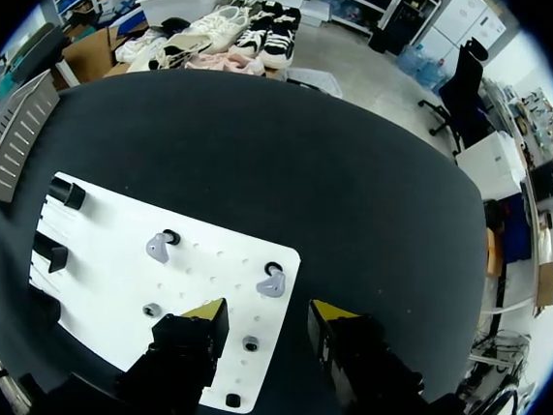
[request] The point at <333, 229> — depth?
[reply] 174 mm.
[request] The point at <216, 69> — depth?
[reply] 415 mm.
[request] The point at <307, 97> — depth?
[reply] 217 mm.
